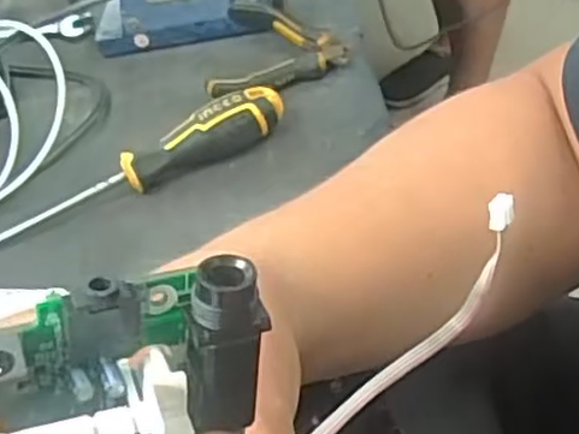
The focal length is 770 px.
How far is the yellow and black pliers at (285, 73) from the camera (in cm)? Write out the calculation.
Edges: (208, 81), (346, 64)
True size across the view: about 10.0 cm
Size in the image = sqrt((346 - 208)^2 + (81 - 64)^2) = 139 px
Depth = focal length * true size / size in the image = 770 * 10.0 / 139 = 55.4 cm
